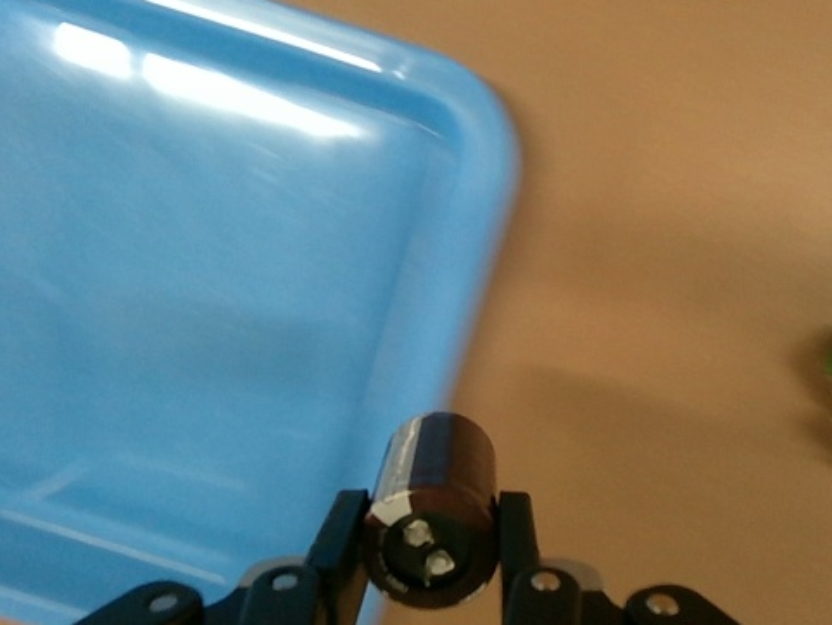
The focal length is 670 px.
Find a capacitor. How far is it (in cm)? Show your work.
Position in the image: (430, 532)
Endpoints: (370, 510), (496, 510)
Size in the image = 496 - 370 = 126 px
Physical size: about 2.7 cm
Distance from the camera = focal length * physical size / size in the image = 670 * 2.7 / 126 = 14.4 cm
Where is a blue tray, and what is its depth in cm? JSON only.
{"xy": [213, 208], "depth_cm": 26.3}
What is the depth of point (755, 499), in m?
0.282
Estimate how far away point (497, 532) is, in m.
0.144
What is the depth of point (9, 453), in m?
0.289
